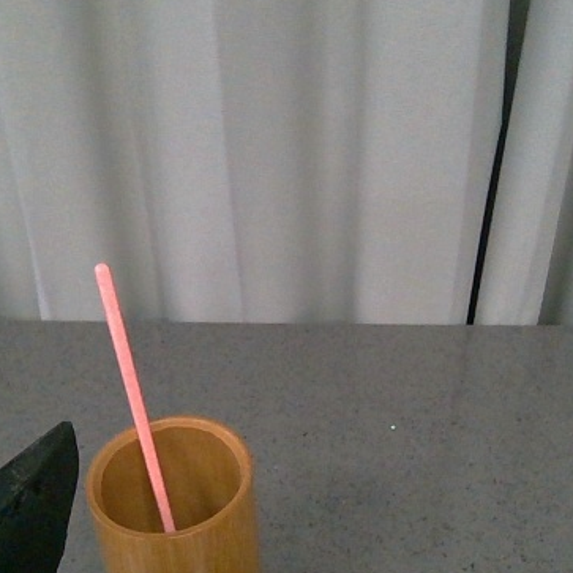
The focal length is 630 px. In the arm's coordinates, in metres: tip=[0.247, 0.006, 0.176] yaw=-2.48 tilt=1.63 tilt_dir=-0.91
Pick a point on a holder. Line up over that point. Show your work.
Holder: at (174, 553)
Spot straight below the gripper: below the image
Gap right in the image ~ -0.054 m
Gap up in the image ~ 0.114 m
Image right, in the arm's axes = (cos(yaw), sin(yaw)) = (cos(-2.48), sin(-2.48)) = (-0.789, -0.614)
Image up, in the arm's axes = (-sin(yaw), cos(yaw)) = (0.614, -0.789)
Move = gap right * image right + gap up * image up = -0.054 * (-0.789, -0.614) + 0.114 * (0.614, -0.789) = (0.113, -0.057) m
Goal = tip + move = (0.247, 0.006) + (0.113, -0.057) = (0.360, -0.051) m
Length of the move = sqrt(0.113**2 + (-0.057)**2) = 0.127 m
Lined up to begin with (within 0.02 m)? 0.127 >= 0.02, so no
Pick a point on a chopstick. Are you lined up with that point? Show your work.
Chopstick: at (131, 389)
Spot straight below the gripper: below the image
Gap right in the image ~ -0.082 m
Gap up in the image ~ 0.183 m
Image right, in the arm's axes = (cos(yaw), sin(yaw)) = (cos(-2.48), sin(-2.48)) = (-0.789, -0.614)
Image up, in the arm's axes = (-sin(yaw), cos(yaw)) = (0.614, -0.789)
Move = gap right * image right + gap up * image up = -0.082 * (-0.789, -0.614) + 0.183 * (0.614, -0.789) = (0.177, -0.094) m
Goal = tip + move = (0.247, 0.006) + (0.177, -0.094) = (0.424, -0.088) m
Length of the move = sqrt(0.177**2 + (-0.094)**2) = 0.200 m
Lined up (within 0.02 m)? 0.200 >= 0.02, so no
